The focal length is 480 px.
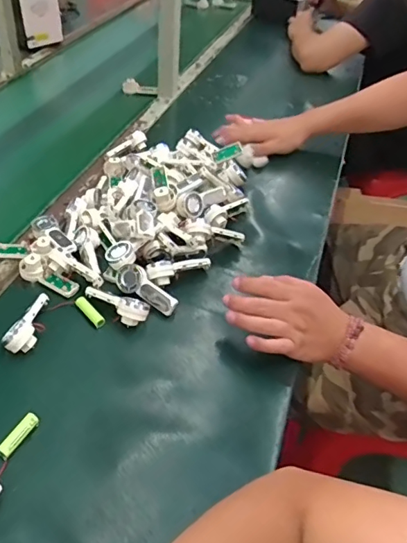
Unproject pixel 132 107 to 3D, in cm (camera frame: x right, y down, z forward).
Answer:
(-18.2, -41.4, 120.8)

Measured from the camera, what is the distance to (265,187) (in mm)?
854

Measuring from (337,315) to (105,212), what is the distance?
0.359m

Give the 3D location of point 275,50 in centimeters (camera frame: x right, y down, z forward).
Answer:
(21.7, -68.5, 155.1)

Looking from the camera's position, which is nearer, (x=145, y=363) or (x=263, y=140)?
(x=145, y=363)

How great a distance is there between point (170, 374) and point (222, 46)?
117.9 cm

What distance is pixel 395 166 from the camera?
157.9cm

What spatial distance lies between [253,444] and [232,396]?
2.68 inches

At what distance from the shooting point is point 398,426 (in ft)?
2.549

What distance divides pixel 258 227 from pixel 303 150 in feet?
0.953

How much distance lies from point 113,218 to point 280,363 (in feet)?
1.041

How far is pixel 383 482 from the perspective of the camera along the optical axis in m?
1.222

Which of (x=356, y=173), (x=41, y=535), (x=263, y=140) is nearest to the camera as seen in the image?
(x=41, y=535)

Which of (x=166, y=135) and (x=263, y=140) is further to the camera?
(x=166, y=135)

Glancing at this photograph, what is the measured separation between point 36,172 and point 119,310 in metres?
0.764

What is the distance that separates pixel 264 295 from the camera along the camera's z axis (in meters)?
0.576

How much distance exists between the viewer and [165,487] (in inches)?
17.88

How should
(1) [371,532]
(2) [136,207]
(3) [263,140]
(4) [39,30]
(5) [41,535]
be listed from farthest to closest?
(4) [39,30], (3) [263,140], (2) [136,207], (5) [41,535], (1) [371,532]

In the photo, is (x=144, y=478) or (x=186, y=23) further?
(x=186, y=23)

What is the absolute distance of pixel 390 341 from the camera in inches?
22.84

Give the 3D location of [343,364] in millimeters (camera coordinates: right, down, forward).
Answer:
(166, 113, 595)

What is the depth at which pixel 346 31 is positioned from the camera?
1.226m

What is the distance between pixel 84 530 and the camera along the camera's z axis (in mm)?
415
